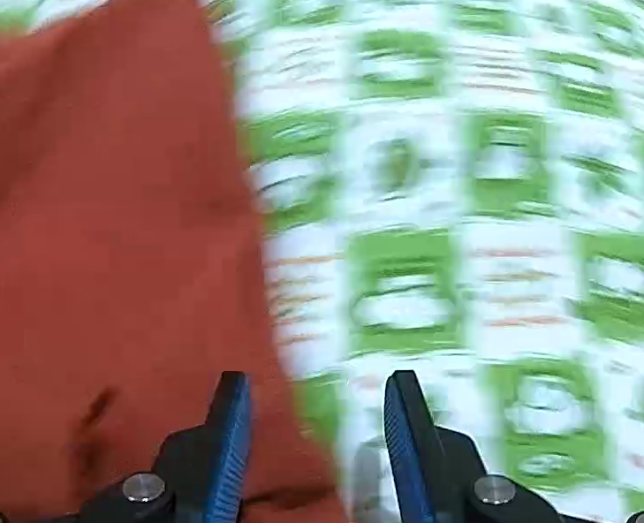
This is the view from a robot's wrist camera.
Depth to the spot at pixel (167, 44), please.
19.8 centimetres

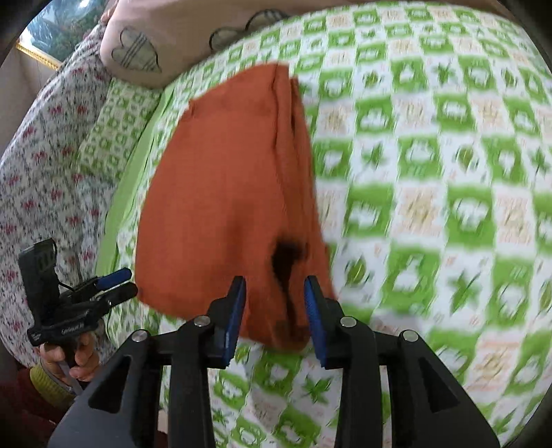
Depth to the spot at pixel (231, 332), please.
7.8 centimetres

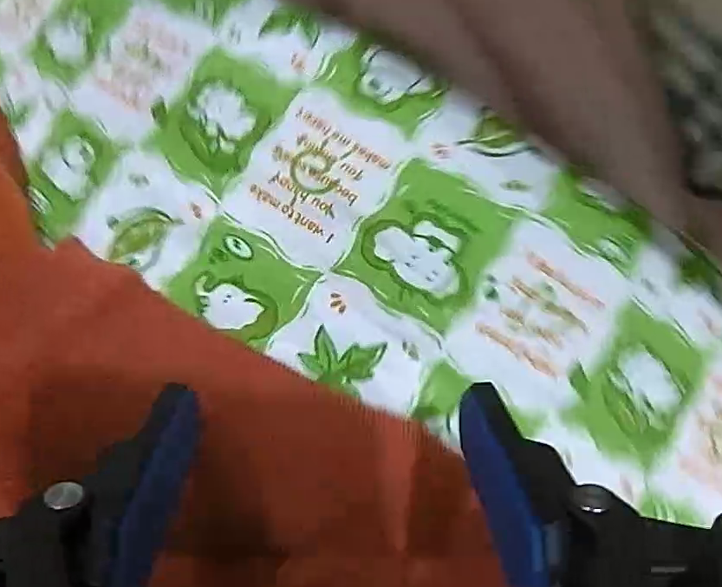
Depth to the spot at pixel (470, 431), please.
11.3 centimetres

